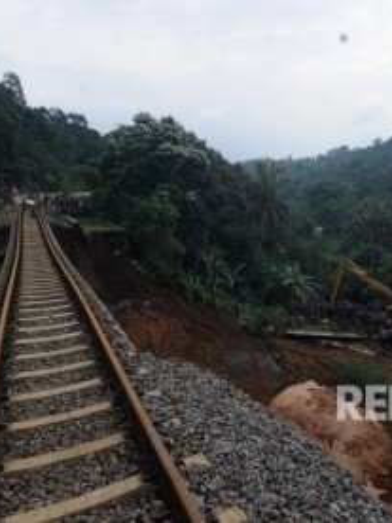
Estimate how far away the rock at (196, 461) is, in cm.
475.4
